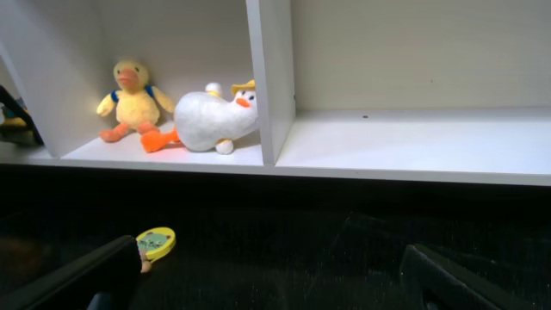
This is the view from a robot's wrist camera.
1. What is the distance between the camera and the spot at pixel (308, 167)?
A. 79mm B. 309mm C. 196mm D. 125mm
B
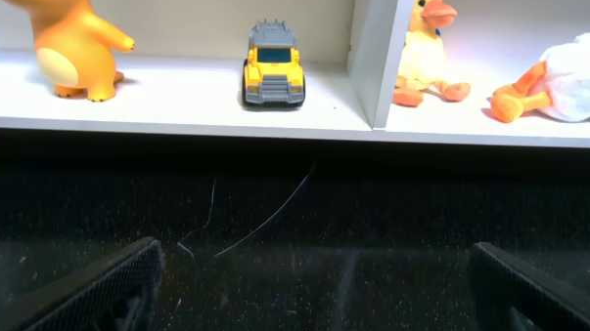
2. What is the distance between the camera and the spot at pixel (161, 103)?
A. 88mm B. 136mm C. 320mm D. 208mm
C
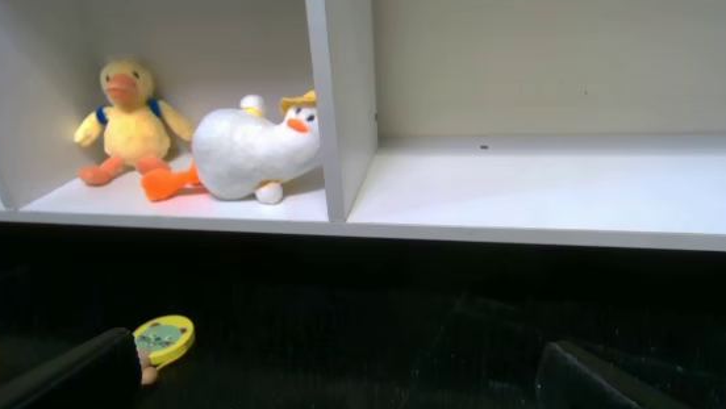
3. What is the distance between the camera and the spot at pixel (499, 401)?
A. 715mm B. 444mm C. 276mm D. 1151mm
C
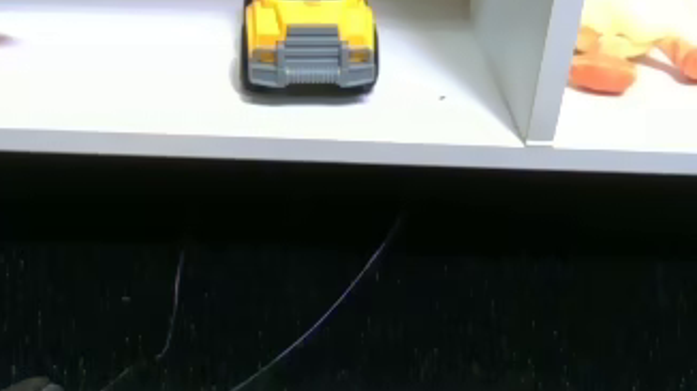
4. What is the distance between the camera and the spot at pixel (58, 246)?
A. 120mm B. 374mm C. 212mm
B
